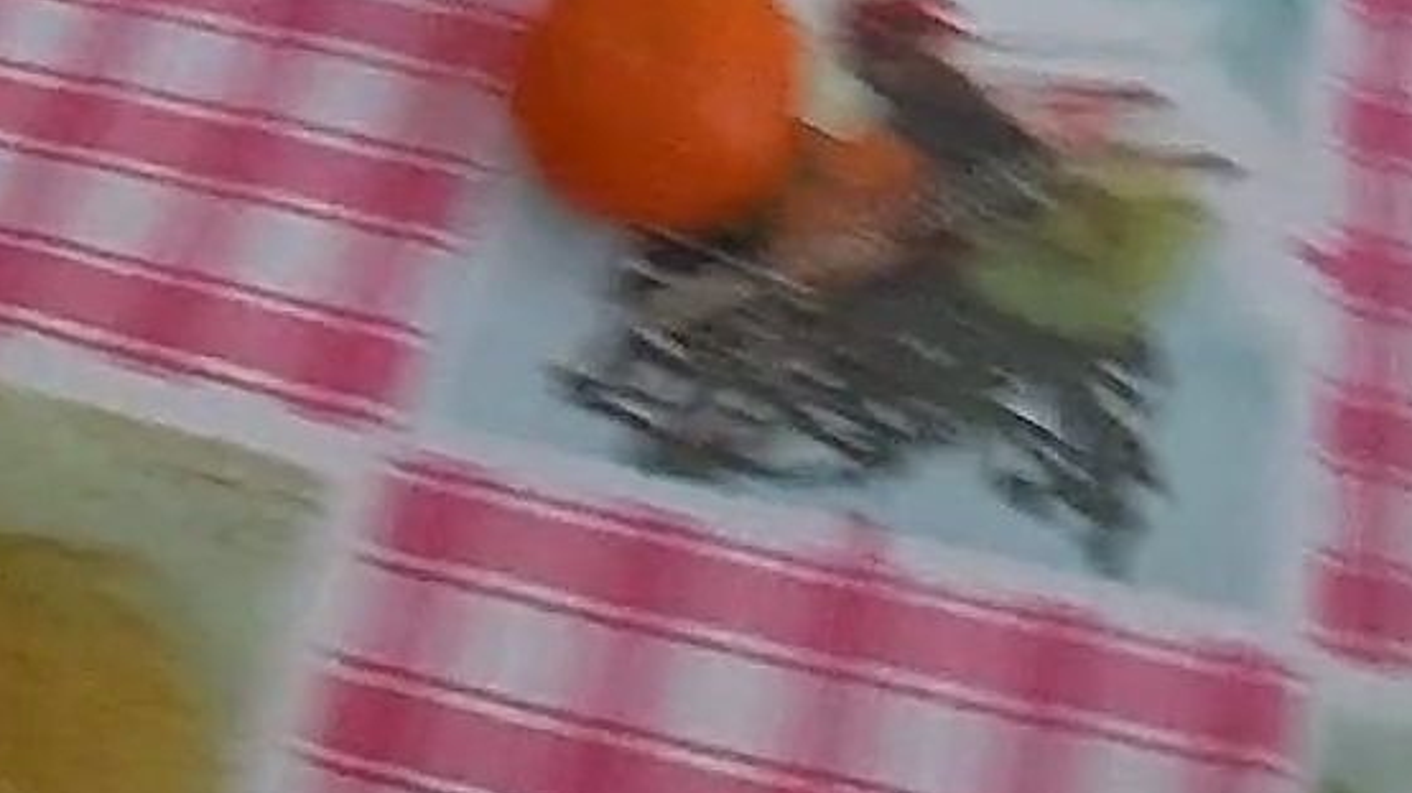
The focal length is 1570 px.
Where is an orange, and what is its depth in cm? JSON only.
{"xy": [656, 98], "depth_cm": 18.8}
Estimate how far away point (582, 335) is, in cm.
20.5
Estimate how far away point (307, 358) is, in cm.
20.0
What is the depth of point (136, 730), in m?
0.179
